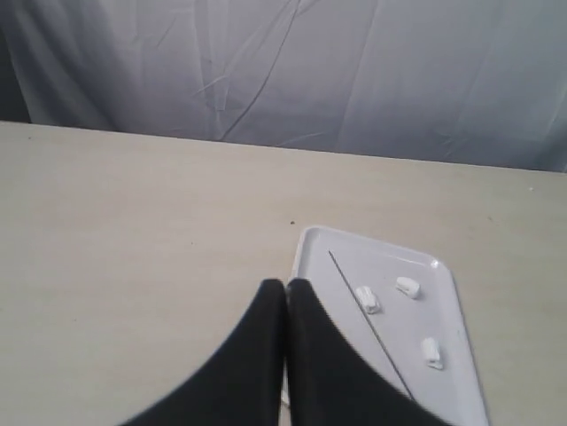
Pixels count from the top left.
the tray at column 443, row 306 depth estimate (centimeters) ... 51.1
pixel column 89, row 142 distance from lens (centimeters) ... 65.6
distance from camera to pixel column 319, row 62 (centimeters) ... 80.1
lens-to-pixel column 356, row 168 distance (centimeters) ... 75.5
